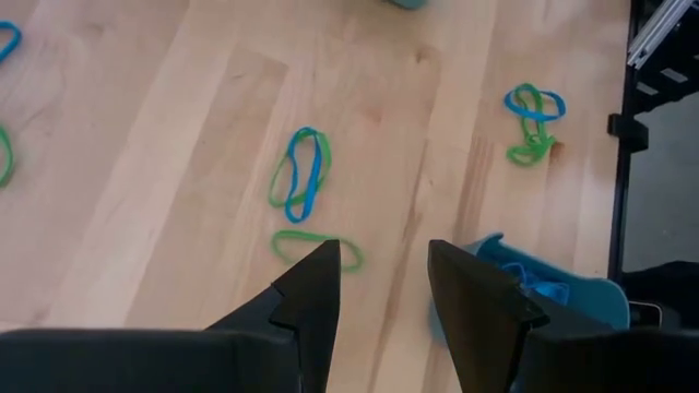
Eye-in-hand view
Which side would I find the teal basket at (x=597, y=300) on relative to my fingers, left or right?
Right.
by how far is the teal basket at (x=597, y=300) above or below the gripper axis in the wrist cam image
Down: 5.3 inches.
